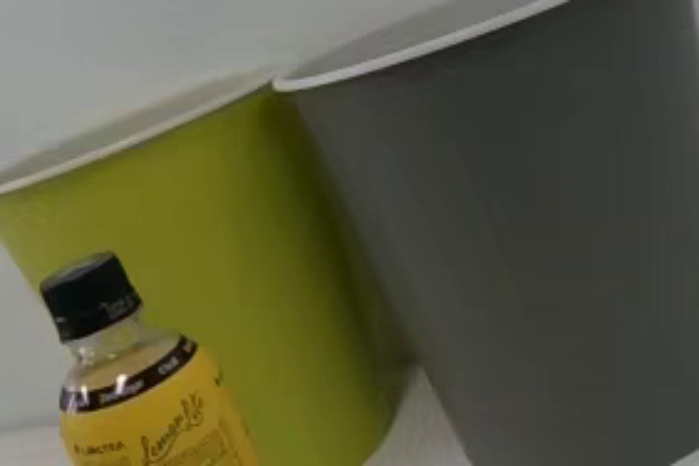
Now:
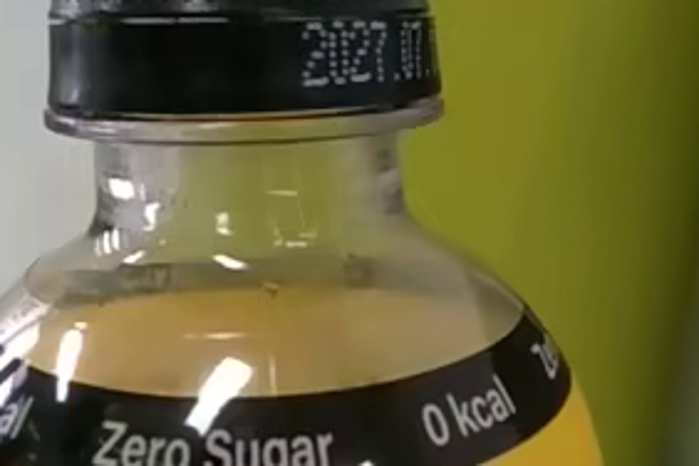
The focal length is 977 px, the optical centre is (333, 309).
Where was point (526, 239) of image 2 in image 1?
[239, 286]
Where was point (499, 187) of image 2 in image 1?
[216, 270]
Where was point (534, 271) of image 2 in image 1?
[249, 297]
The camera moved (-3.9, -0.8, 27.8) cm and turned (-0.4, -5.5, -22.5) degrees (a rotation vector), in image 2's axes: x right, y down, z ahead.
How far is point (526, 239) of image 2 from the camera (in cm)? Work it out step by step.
Match in image 1: (239, 286)
Lens distortion: small
Without the rotation = (239, 286) rotated by (0.4, 5.5, 22.5) degrees = (348, 263)
Disparity in x = 348 - 526 = -178 px
Pixels from centre = 348 - 333 = 15 px
Depth = (focal length * move right - pixels from centre * move ahead) / disparity = (977 * (-3.9) - 15 * 27.8) / (-178) = (-3810.3 - 417) / (-178) = -4227.3 / (-178) = 23.7 cm
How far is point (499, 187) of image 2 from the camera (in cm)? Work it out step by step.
Match in image 1: (216, 270)
Lens distortion: small
Without the rotation = (216, 270) rotated by (0.4, 5.5, 22.5) degrees = (333, 240)
Disparity in x = 333 - 499 = -166 px
Pixels from centre = 333 - 333 = 0 px
Depth = (focal length * move right - pixels from centre * move ahead) / disparity = (977 * (-3.9) - 0 * 27.8) / (-166) = (-3810.3 - 0) / (-166) = -3810.3 / (-166) = 23.0 cm
